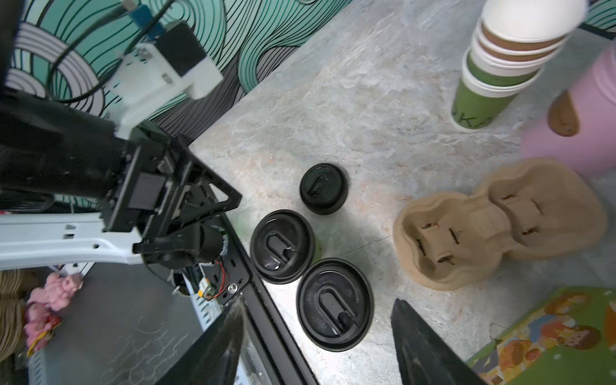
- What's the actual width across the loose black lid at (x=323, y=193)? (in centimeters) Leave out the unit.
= 8.6
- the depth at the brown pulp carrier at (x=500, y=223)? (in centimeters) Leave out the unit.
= 25.4
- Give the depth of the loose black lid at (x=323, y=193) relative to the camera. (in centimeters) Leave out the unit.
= 37.4
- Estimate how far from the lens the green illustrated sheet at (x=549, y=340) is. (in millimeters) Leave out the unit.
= 217
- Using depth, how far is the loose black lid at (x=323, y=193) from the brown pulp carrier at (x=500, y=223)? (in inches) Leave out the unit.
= 9.3
